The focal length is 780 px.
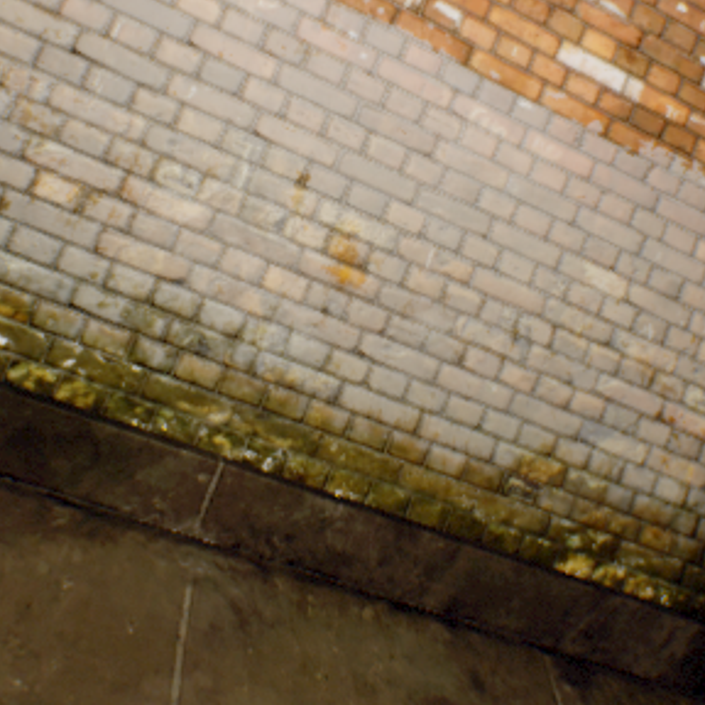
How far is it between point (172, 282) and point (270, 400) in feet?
1.68

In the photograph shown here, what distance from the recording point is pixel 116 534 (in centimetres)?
238

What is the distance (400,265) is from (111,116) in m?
1.10

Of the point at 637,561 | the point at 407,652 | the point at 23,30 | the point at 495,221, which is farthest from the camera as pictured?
the point at 637,561

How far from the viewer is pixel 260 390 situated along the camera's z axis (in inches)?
106

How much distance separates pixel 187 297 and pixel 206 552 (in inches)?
30.4

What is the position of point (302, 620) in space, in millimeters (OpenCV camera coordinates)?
(-147, 746, 2481)

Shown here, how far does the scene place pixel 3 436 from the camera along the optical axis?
2377 mm

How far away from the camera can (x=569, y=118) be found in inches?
113

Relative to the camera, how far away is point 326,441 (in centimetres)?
277

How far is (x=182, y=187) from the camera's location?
2.51 meters

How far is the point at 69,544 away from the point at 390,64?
5.93 ft

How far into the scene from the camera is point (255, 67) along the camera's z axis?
99.0 inches

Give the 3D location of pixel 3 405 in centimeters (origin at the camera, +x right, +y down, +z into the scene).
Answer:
(-102, 13, 237)

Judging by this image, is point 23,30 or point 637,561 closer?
point 23,30

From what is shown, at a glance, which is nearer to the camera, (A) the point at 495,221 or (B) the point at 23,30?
(B) the point at 23,30

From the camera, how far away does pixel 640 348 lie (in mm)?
3077

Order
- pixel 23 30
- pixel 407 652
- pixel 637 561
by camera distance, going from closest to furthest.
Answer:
pixel 23 30
pixel 407 652
pixel 637 561

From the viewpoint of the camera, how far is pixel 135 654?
2143 millimetres

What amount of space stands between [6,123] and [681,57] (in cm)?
250

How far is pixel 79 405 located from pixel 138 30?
3.96 ft

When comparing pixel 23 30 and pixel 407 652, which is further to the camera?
pixel 407 652

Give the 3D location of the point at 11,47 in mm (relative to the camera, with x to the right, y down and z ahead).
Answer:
(-1066, -954, 2309)
